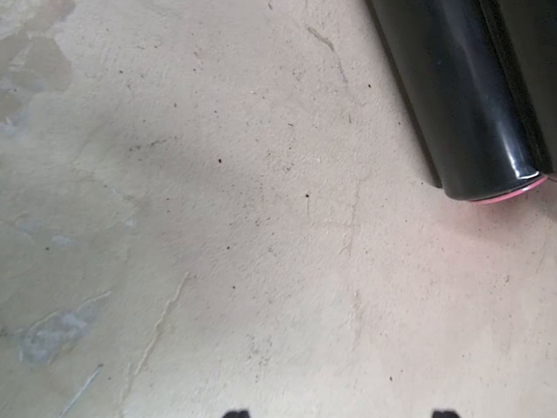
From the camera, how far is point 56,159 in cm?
15.1

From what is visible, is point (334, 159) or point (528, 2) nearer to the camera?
point (528, 2)

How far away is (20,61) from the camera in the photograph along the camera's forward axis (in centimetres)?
15.0

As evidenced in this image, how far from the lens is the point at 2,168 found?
0.474 ft

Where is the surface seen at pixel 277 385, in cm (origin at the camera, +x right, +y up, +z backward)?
(0.1, -6.8, -17.4)

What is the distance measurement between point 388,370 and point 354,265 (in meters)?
0.052

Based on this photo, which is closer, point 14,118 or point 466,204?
point 14,118

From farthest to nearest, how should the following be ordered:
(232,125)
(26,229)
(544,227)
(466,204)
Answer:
1. (544,227)
2. (466,204)
3. (232,125)
4. (26,229)

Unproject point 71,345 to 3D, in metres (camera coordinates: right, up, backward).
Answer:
(-0.064, -0.040, -0.146)

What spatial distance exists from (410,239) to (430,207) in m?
0.025

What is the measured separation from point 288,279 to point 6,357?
0.314 ft

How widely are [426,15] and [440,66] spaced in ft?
0.078

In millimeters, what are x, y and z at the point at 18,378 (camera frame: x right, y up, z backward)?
(-76, -47, -140)

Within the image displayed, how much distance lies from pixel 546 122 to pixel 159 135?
16.1cm

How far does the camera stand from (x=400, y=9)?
0.652 ft

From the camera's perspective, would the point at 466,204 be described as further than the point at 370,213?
Yes

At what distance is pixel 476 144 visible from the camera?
191mm

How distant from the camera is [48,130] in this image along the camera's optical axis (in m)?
0.151

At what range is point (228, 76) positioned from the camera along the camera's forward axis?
182 mm

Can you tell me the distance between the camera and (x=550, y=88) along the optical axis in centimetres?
15.5

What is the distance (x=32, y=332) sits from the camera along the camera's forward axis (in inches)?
5.61

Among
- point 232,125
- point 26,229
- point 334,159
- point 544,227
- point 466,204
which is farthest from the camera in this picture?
point 544,227

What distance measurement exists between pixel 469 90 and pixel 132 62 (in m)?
0.147
